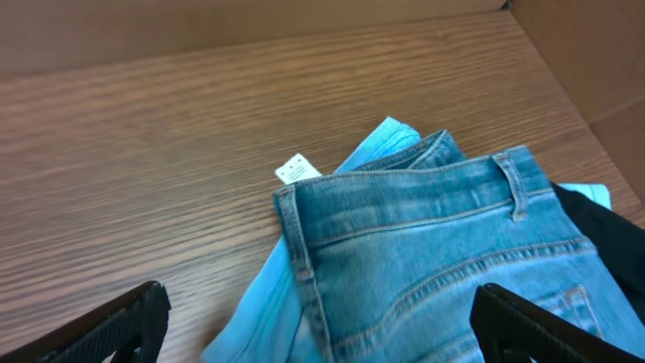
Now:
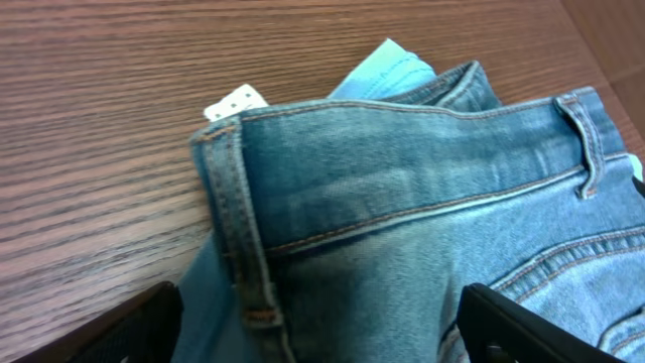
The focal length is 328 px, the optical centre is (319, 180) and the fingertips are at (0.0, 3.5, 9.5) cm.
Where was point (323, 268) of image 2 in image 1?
[330, 252]
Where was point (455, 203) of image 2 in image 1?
[405, 223]
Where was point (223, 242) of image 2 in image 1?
[287, 242]
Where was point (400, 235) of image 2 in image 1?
[368, 238]
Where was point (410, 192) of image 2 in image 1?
[376, 217]
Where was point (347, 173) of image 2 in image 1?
[343, 209]
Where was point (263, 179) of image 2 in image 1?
[305, 212]
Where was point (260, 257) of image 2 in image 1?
[304, 247]
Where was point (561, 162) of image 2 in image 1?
[492, 198]
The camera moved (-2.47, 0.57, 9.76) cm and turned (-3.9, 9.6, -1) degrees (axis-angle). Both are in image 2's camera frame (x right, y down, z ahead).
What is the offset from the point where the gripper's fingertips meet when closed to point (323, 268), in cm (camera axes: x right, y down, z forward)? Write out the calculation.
Match in image 1: (330, 252)
Lens distortion: small
Corrected for the turn = (330, 252) rotated by (3.9, -9.6, 1) degrees = (274, 229)
Disparity in x = 274 − 323 = -49 px
Pixels from centre = 274 − 319 = -45 px
Depth = (focal length × move right − pixels from centre × move ahead) ÷ disparity = (328 × (-2.47) − (-45) × 9.76) ÷ (-49) = (-810.16 − (-439.2)) ÷ (-49) = -370.96 ÷ (-49) = 7.6 cm
Right of the camera = (x − centre x) × depth ÷ focal length = (323 − 319) × 7.6 ÷ 328 = 0.1 cm
Down from the camera = (y − centre y) × depth ÷ focal length = (268 − 180) × 7.6 ÷ 328 = 2.0 cm
Offset = (right, down, depth) − fingertips = (0.1, 2.0, 7.6) − (0.0, 3.5, 9.5) = (0.1, -1.5, -1.9) cm
Would the fingertips close on that exact spot? no
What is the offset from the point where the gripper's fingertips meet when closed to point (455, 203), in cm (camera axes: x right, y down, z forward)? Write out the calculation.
Match in image 1: (405, 223)
Lens distortion: small
Corrected for the turn = (405, 223) rotated by (3.9, -9.6, 1) degrees = (347, 200)
Disparity in x = 347 − 455 = -108 px
Pixels from centre = 347 − 319 = 28 px
Depth = (focal length × move right − pixels from centre × move ahead) ÷ disparity = (328 × (-2.47) − 28 × 9.76) ÷ (-108) = (-810.16 − 273.28) ÷ (-108) = -1083.44 ÷ (-108) = 10.0 cm
Right of the camera = (x − centre x) × depth ÷ focal length = (455 − 319) × 10.0 ÷ 328 = 4.1 cm
Down from the camera = (y − centre y) × depth ÷ focal length = (203 − 180) × 10.0 ÷ 328 = 0.7 cm
Offset = (right, down, depth) − fingertips = (4.1, 0.7, 10.0) − (0.0, 3.5, 9.5) = (4.1, -2.8, 0.5) cm
Would the fingertips close on that exact spot? no
